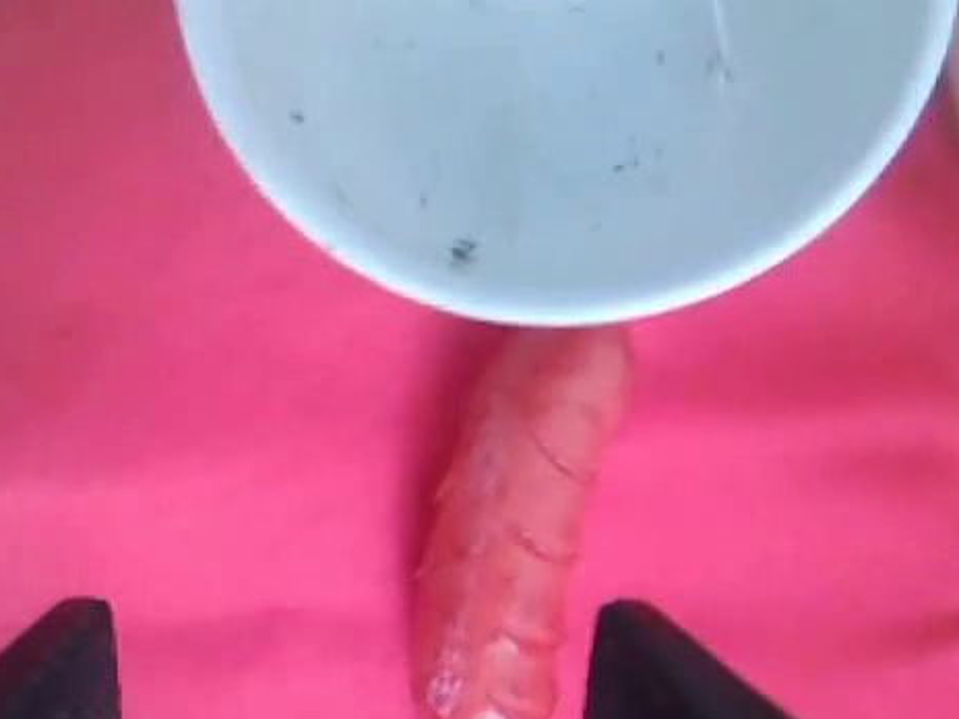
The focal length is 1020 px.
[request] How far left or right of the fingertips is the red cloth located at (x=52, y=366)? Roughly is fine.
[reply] Left: 6 cm
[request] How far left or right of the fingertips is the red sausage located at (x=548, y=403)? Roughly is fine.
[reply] Right: 4 cm
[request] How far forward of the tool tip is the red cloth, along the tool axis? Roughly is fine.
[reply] 10 cm
